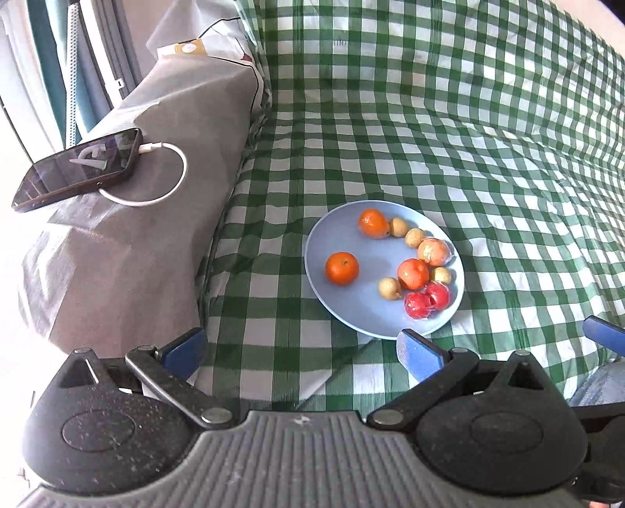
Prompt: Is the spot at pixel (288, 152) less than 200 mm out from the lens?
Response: No.

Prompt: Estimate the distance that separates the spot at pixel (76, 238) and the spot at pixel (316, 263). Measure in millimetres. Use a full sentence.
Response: The vector from the spot at pixel (76, 238) to the spot at pixel (316, 263) has a length of 248 mm.

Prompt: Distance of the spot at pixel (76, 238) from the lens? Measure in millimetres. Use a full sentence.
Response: Relative to the camera, the spot at pixel (76, 238) sits at a depth of 182 mm.

